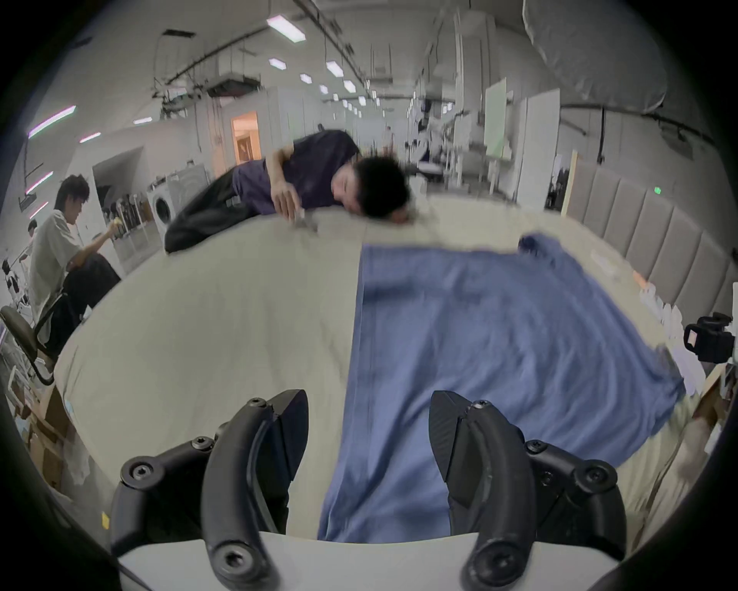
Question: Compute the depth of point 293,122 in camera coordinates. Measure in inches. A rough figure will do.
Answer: 199 in

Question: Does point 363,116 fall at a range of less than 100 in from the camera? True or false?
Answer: false

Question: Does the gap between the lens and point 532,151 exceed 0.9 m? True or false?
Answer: true

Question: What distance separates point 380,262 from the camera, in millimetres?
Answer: 426 mm

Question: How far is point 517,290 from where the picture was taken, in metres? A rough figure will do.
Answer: 0.36 m

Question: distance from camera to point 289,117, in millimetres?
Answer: 4969 mm

